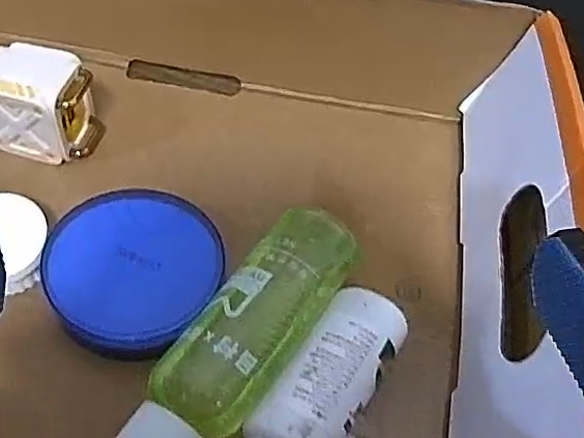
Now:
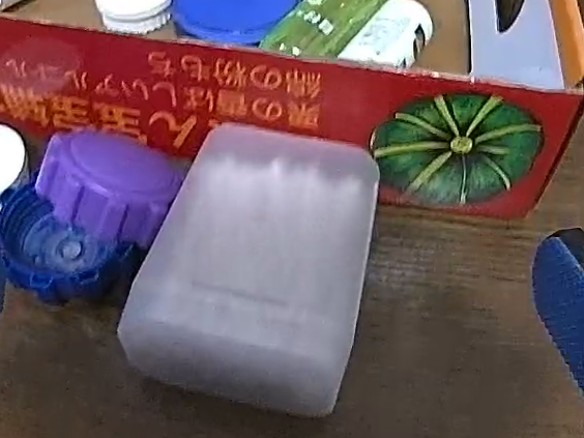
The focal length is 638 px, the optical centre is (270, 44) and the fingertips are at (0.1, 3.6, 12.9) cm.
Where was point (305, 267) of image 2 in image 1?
out of view
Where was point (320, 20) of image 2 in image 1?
[238, 352]
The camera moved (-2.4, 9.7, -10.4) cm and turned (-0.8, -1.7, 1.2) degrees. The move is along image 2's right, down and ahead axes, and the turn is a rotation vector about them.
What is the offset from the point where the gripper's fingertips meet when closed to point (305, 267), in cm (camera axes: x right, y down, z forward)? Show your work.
Same point in image 1: out of view, so can't triangulate
Depth by eye ≈ 16.9 cm
Right of the camera ≈ 1.0 cm
Down from the camera ≈ 6.2 cm
From the fingertips = (right, down, depth) - fingertips = (1.0, 6.2, 16.9) - (0.1, 3.6, 12.9) = (0.9, 2.6, 4.0) cm
Between the fingers? no
